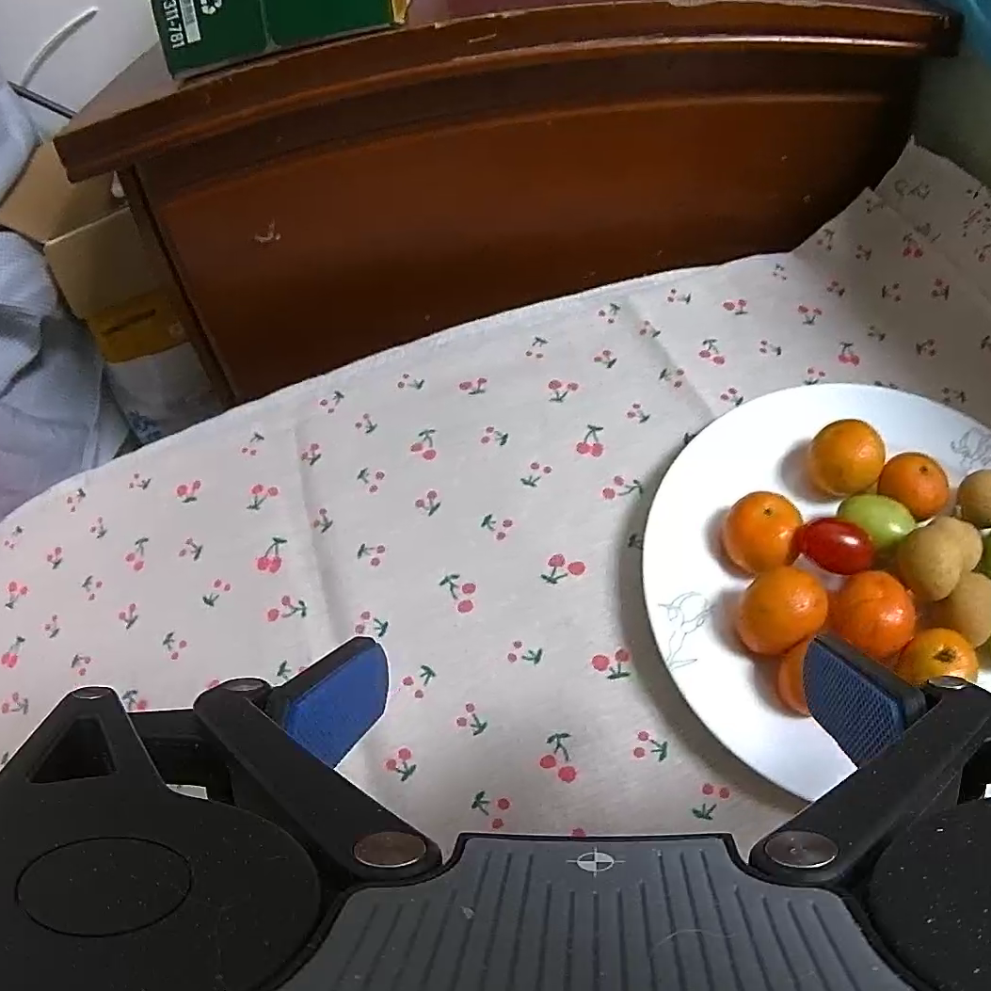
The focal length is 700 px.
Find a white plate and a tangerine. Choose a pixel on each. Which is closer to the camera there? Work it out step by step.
White plate: pixel (755, 447), depth ≈ 30.6 cm
Tangerine: pixel (781, 608), depth ≈ 23.5 cm
Compare the depths: 23.5 < 30.6
Closer to the camera: tangerine
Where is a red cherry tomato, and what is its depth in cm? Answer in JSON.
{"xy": [833, 545], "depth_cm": 24.8}
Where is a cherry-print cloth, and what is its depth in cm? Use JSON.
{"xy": [446, 498], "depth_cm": 30.3}
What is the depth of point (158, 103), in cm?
24.3
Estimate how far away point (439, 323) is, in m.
0.408
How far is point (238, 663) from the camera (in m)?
0.252
